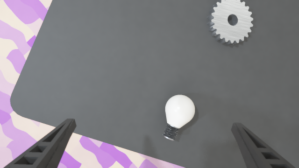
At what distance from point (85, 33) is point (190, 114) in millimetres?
136

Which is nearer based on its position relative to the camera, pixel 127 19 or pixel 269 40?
pixel 127 19

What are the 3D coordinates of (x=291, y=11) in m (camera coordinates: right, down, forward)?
(0.188, -0.095, 0.235)

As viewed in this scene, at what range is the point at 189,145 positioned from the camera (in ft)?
0.68

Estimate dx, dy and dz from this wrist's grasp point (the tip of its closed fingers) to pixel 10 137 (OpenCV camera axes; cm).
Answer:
(-13.6, 3.0, 7.8)

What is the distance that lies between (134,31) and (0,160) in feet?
0.60

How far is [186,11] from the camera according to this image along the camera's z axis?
207mm

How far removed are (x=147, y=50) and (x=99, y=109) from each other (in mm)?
82

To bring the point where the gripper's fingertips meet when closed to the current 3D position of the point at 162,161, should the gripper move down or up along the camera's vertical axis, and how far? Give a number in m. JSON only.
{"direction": "down", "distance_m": 0.066}

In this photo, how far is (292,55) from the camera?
23.5cm

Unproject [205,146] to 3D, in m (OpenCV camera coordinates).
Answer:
(0.066, 0.074, 0.210)

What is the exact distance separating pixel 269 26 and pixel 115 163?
25.2 cm

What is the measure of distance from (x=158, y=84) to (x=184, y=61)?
4.1cm

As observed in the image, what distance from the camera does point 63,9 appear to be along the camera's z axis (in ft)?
0.60

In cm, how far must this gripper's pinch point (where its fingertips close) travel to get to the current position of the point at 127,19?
13.9

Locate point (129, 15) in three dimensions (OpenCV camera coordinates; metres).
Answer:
(-0.022, -0.075, 0.194)

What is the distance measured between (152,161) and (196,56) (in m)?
0.13

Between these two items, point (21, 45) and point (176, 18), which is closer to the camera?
point (21, 45)

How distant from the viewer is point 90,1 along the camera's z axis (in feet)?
0.61

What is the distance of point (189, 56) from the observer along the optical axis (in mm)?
207

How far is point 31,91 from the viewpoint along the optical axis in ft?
0.58

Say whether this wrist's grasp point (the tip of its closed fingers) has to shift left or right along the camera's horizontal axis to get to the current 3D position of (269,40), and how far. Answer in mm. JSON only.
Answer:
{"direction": "right", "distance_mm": 152}

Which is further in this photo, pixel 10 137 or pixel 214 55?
pixel 214 55

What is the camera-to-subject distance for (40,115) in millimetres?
177

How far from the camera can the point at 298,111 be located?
0.774 feet
